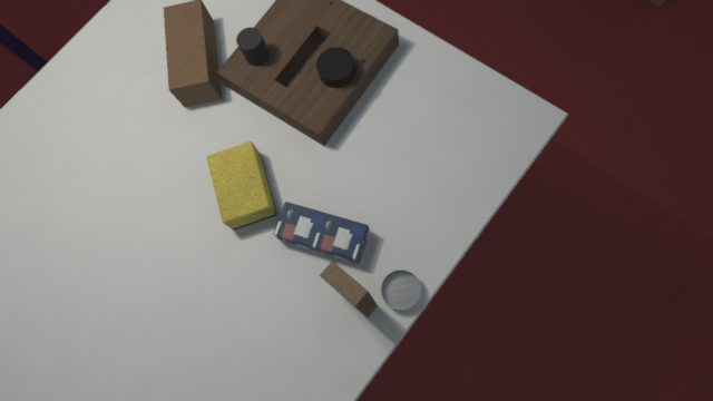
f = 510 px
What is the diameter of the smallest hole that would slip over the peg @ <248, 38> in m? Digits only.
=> 0.04
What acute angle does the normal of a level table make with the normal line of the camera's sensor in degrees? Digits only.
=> 18
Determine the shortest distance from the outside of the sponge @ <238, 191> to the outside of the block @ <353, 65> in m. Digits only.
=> 0.06
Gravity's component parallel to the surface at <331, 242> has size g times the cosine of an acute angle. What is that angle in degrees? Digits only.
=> 90
